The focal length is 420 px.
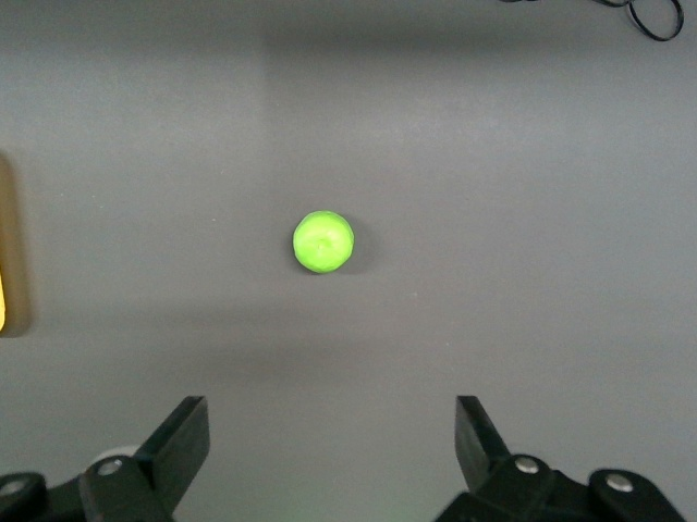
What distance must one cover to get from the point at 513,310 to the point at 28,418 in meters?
0.732

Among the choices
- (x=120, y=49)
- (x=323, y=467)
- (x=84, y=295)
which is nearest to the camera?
(x=120, y=49)

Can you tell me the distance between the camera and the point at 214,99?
0.543 metres

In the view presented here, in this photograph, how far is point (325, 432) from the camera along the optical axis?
0.627 meters

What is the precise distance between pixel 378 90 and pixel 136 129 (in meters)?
0.321

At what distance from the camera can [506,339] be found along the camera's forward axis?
1.966 feet

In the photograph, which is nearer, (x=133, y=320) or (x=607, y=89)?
(x=607, y=89)

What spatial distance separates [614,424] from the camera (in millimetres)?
622

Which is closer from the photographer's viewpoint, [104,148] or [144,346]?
[104,148]

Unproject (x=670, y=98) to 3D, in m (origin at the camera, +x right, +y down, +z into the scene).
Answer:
(0.413, -0.213, 0.540)

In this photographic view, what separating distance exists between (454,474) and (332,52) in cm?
62.8

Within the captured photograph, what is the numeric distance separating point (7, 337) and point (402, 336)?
57.1cm

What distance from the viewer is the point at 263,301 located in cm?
59.1

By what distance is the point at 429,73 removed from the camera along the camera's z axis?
536 millimetres

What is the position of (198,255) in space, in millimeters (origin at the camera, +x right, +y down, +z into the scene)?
(-210, -11, 580)

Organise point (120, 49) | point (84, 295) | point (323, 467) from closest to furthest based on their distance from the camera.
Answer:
point (120, 49) < point (84, 295) < point (323, 467)

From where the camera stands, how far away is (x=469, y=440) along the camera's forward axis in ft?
0.421

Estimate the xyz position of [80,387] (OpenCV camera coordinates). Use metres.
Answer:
(-0.401, 0.185, 0.618)

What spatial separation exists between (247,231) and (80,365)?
1.063 feet

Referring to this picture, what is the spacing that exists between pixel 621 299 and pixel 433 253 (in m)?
0.274

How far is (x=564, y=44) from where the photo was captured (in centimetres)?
53.0

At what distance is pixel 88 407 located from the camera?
623mm

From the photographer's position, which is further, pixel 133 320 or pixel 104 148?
pixel 133 320
